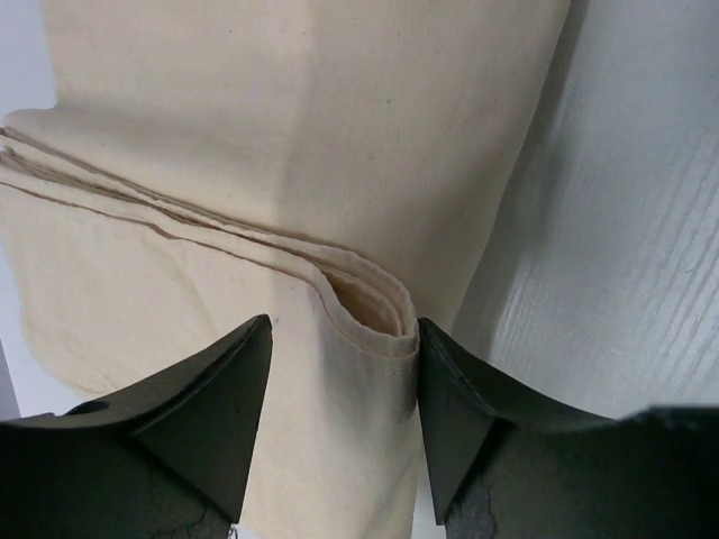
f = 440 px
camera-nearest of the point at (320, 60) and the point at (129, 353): The point at (320, 60)
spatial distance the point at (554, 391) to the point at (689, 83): 0.124 meters
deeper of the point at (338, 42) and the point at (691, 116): The point at (338, 42)
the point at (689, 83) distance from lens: 0.137 meters
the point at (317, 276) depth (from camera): 0.162 meters
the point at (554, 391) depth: 0.190 meters
